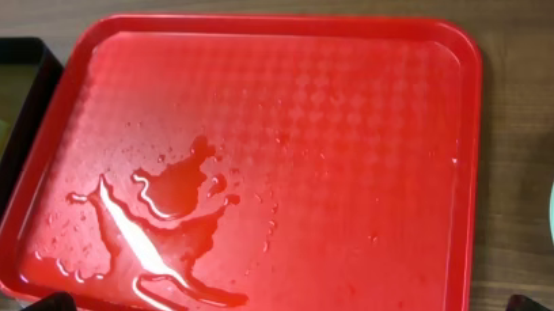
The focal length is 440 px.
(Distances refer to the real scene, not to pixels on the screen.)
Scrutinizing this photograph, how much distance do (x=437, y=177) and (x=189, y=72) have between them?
257mm

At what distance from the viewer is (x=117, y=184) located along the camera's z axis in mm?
414

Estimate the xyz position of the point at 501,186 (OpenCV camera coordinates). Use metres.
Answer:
(0.172, 0.024, 0.331)

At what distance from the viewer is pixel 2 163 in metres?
0.411

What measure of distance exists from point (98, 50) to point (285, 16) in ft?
0.701

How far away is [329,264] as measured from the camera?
33.9cm

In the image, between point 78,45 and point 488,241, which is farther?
point 78,45

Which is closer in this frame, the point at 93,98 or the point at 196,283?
the point at 196,283

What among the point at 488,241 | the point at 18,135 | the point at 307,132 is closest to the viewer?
the point at 488,241

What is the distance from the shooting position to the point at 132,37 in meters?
0.481

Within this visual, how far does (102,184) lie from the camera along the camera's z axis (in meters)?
0.418

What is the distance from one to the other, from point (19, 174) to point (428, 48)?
1.315 feet

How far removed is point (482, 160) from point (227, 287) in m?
0.225

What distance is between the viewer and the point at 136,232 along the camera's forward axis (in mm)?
390

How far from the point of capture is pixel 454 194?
336 millimetres

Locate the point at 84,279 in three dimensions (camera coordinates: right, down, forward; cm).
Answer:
(-16.6, 10.7, 38.5)

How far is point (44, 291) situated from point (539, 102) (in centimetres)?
44.6

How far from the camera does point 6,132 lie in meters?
0.447

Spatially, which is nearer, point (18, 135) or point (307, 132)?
point (307, 132)

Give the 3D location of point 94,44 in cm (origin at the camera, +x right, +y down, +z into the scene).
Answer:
(-19.9, -12.2, 48.6)

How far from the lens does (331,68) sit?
0.406m

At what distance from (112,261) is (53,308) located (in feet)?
1.050

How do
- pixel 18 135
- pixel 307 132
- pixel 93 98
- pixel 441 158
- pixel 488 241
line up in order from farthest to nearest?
1. pixel 93 98
2. pixel 18 135
3. pixel 307 132
4. pixel 441 158
5. pixel 488 241
